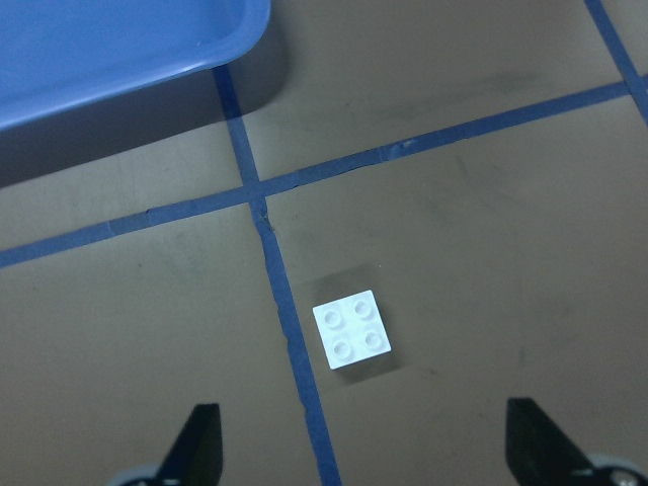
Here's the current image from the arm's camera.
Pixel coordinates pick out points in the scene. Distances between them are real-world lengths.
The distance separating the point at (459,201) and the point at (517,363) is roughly nine centimetres.
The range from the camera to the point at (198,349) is twenty-five centimetres.
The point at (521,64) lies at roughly twenty-nine centimetres from the camera.
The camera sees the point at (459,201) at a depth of twenty-seven centimetres.
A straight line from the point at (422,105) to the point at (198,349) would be nineteen centimetres long.
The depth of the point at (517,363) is twenty-five centimetres.
